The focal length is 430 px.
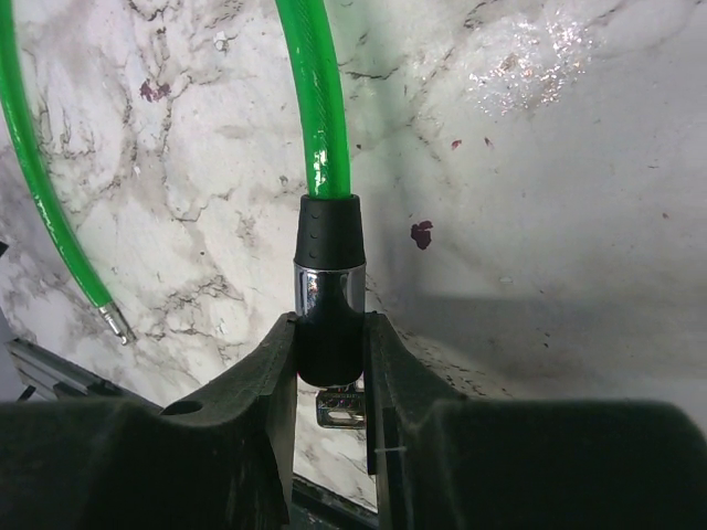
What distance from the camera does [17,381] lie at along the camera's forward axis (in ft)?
2.10

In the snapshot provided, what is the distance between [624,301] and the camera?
0.356 feet

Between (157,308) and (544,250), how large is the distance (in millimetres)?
240

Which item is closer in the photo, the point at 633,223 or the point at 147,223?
the point at 633,223

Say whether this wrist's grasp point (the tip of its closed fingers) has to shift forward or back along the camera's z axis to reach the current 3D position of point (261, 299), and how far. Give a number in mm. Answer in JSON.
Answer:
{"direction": "forward", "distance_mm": 54}

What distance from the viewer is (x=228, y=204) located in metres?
0.19

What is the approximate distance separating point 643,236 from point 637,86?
3.4 cm

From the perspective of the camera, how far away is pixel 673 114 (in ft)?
0.30

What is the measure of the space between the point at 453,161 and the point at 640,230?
0.05 m

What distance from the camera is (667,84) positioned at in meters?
0.09

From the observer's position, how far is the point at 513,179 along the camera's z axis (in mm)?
115

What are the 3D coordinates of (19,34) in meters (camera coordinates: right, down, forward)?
(-0.203, -0.140, 0.258)

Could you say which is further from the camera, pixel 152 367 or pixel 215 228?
pixel 152 367

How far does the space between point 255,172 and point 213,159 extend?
2.7cm

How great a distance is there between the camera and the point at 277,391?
8.3cm

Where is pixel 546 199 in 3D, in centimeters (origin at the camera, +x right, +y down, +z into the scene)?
(4.9, -1.8, 11.1)

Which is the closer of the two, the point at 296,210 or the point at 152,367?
the point at 296,210

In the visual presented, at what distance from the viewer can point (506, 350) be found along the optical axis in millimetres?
134

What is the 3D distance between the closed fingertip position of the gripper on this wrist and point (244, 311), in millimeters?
82

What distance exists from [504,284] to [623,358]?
36 mm

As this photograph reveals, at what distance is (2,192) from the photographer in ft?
1.27

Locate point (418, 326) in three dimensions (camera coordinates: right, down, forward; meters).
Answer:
(0.021, 0.020, 0.151)

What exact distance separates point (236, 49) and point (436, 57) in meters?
0.08

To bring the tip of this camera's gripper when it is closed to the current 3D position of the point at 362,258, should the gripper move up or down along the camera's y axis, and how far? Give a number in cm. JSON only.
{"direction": "up", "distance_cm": 2.2}

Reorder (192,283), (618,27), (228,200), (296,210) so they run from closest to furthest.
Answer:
(618,27), (296,210), (228,200), (192,283)

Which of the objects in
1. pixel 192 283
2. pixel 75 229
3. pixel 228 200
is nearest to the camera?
pixel 228 200

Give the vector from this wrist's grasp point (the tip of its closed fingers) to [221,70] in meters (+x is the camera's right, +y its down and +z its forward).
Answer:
(-0.046, -0.096, 0.017)
